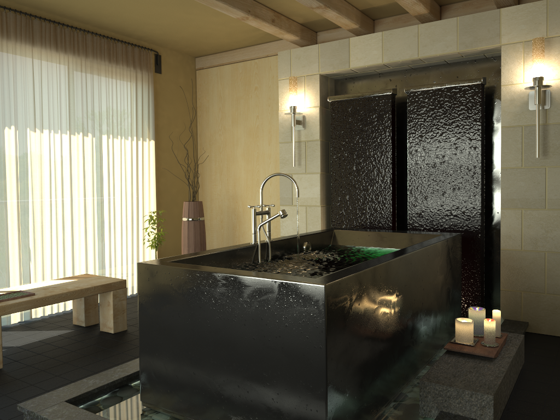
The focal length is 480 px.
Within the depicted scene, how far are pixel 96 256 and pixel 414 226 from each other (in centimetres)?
295

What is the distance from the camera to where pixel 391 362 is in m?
2.42

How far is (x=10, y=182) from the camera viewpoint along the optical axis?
395cm

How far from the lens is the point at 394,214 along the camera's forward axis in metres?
4.22

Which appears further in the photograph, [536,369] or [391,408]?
[536,369]

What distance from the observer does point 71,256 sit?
174 inches

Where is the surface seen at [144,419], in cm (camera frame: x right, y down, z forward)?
(-65, 104, 233)

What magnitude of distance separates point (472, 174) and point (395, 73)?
122 centimetres

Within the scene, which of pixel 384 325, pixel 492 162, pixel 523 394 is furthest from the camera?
pixel 492 162

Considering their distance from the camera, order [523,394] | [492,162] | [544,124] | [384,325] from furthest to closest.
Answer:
[492,162] > [544,124] > [523,394] > [384,325]

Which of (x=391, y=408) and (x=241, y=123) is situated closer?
(x=391, y=408)

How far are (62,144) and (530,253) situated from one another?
13.0 ft

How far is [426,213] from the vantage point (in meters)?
4.02

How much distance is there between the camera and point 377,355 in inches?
89.4

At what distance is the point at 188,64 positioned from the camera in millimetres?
5688

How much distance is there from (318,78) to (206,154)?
6.04 feet

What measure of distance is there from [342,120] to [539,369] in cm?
251

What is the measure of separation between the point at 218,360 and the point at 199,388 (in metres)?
0.19

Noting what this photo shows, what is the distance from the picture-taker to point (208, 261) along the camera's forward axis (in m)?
2.73

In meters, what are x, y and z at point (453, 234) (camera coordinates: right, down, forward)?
(1.26, 0.23, 3.54)

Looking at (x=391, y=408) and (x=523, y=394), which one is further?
(x=523, y=394)

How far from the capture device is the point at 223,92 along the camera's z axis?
5.57 metres

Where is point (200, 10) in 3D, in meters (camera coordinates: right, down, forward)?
(-0.69, -1.68, 4.23)
